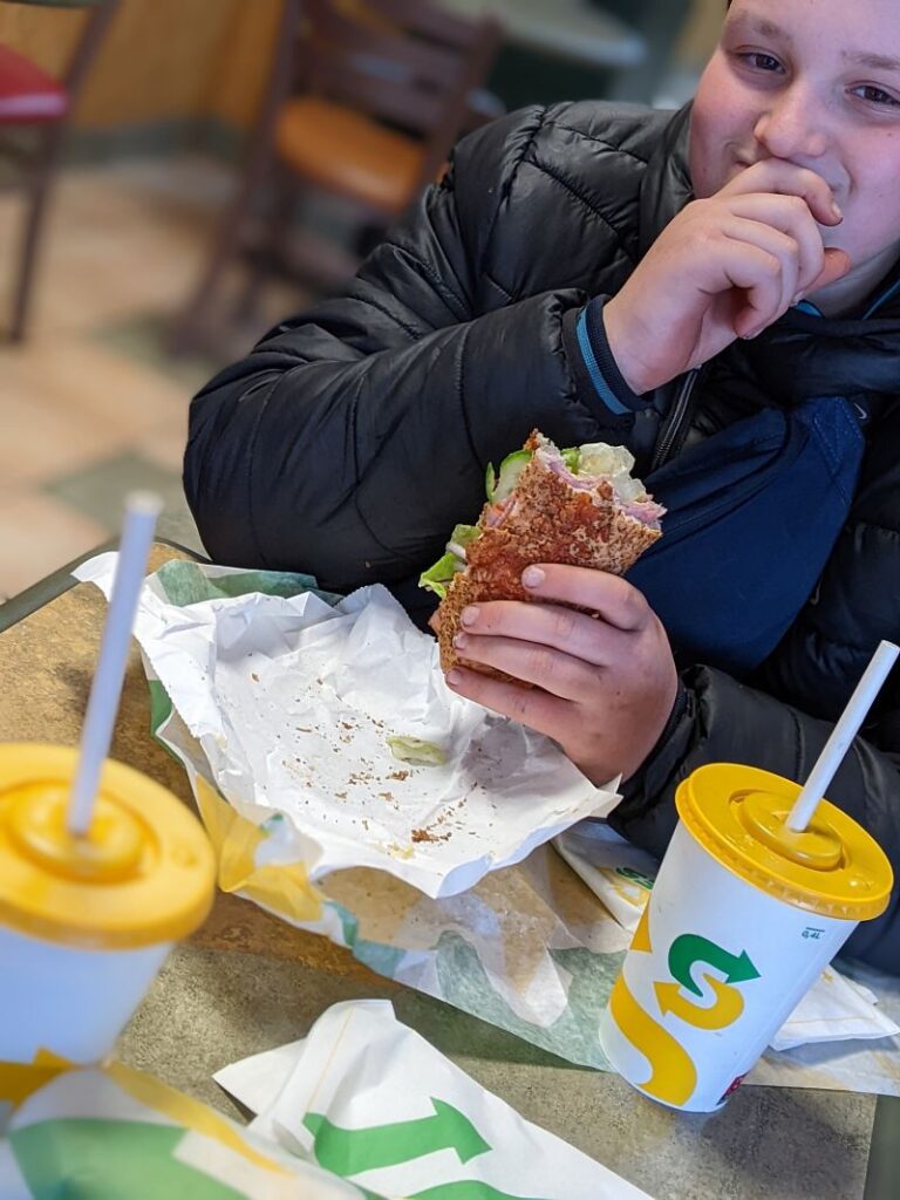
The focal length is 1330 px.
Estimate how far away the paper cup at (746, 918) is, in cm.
81.6
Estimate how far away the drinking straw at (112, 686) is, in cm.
53.3
